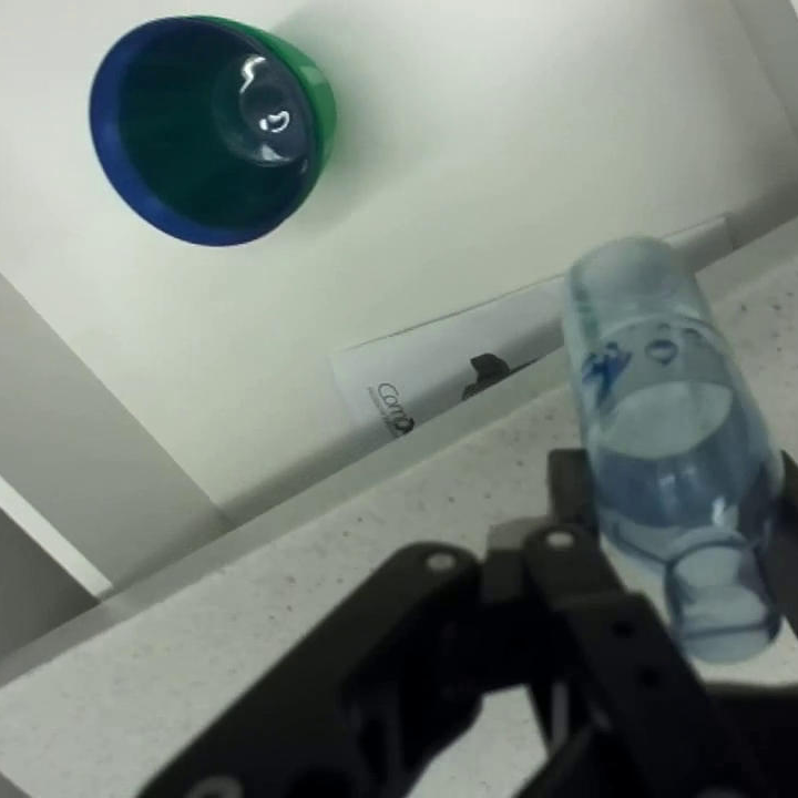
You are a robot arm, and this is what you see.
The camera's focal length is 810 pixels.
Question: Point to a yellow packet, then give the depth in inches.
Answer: I can't find the yellow packet in this picture.

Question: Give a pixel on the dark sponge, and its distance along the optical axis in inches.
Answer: No dark sponge in view, so I can't say.

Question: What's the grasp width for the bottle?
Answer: Around 1.4 inches.

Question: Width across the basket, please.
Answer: I can't find the basket in this picture.

